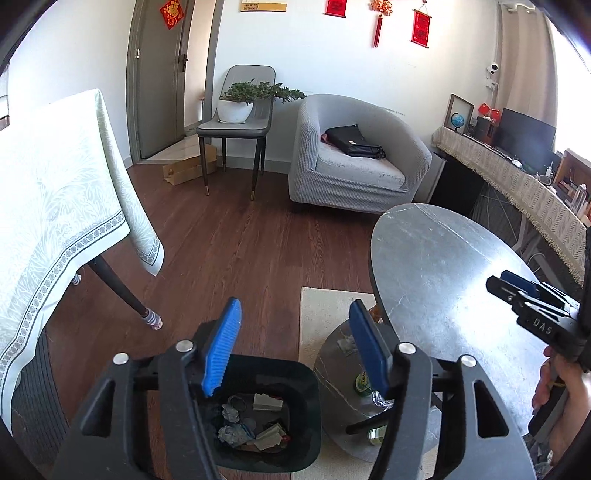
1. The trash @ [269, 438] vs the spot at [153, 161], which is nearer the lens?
trash @ [269, 438]
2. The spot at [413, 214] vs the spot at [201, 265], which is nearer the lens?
spot at [413, 214]
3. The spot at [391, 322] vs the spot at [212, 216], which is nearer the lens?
spot at [391, 322]
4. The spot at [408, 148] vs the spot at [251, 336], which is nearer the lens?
spot at [251, 336]
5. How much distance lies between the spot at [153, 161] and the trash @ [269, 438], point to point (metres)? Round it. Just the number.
2.22
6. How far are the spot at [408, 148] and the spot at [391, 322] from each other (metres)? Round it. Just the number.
1.14
